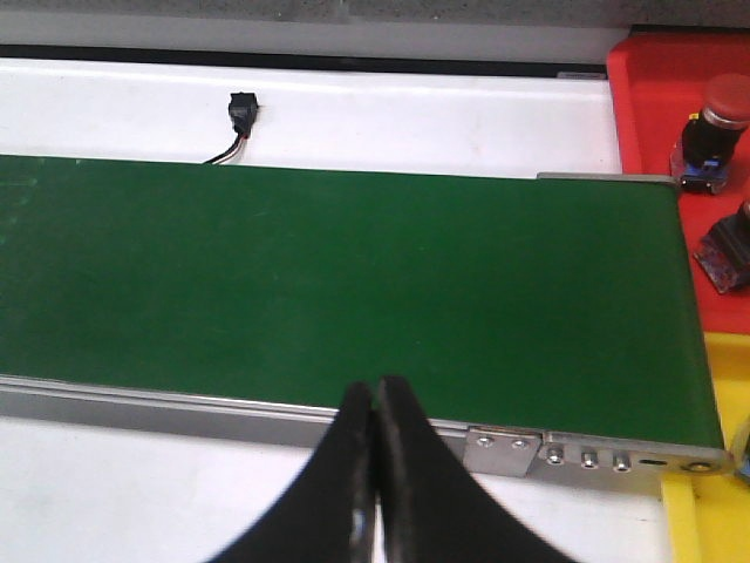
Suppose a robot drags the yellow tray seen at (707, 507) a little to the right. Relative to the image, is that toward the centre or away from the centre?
away from the centre
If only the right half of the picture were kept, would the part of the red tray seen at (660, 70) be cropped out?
no
